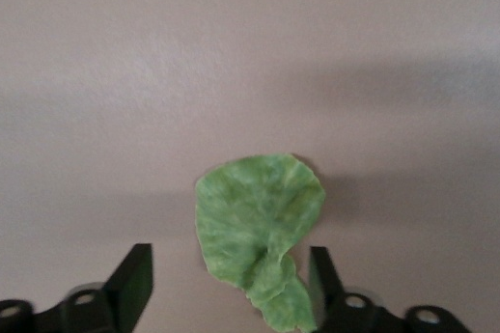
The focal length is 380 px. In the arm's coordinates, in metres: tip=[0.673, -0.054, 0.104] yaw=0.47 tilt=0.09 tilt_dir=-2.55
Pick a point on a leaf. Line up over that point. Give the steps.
Leaf: at (257, 228)
Where the gripper would land: (251, 206)
Offset right in the picture ≈ 0.003 m
Offset up in the picture ≈ -0.016 m
Picture right, in the arm's axes = (cos(yaw), sin(yaw)) = (cos(0.47), sin(0.47)) = (0.892, 0.453)
Picture up, in the arm's axes = (-sin(yaw), cos(yaw)) = (-0.453, 0.892)
Move = offset right × picture right + offset up × picture up = 0.003 × (0.892, 0.453) + (-0.016) × (-0.453, 0.892) = (0.010, -0.013) m
New position = tip + move = (0.673, -0.054) + (0.010, -0.013) = (0.683, -0.067) m
Length of the move = √(0.010² + (-0.013)²) = 0.016 m
Lined up before moving (within 0.02 m)? 0.016 < 0.02, so yes
